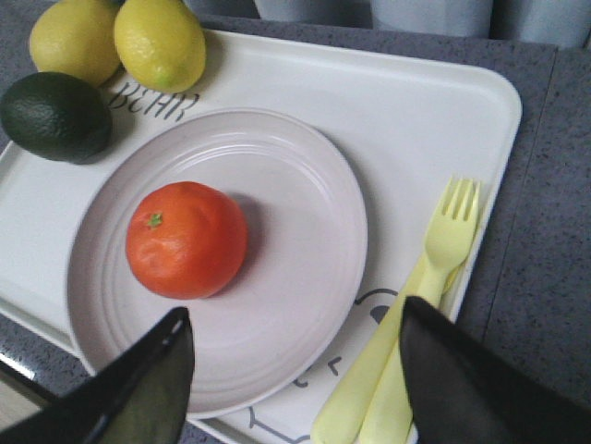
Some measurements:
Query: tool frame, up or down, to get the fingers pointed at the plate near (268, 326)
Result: down
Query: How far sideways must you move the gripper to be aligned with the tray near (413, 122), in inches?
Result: right: 3.0
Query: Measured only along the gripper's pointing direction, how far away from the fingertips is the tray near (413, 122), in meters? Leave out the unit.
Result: 0.190
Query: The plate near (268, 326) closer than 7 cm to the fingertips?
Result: nope
